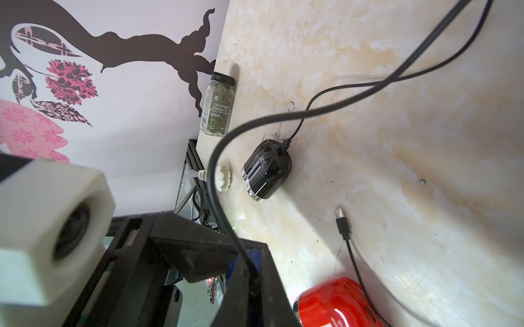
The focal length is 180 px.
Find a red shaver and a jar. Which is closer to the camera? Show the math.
Red shaver: pixel (335, 303), depth ≈ 14.0 cm
Jar: pixel (217, 107), depth ≈ 33.6 cm
Compare the depths: 14.0 < 33.6
Closer to the camera: red shaver
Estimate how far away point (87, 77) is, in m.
0.394
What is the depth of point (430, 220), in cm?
12.1
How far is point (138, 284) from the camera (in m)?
0.107
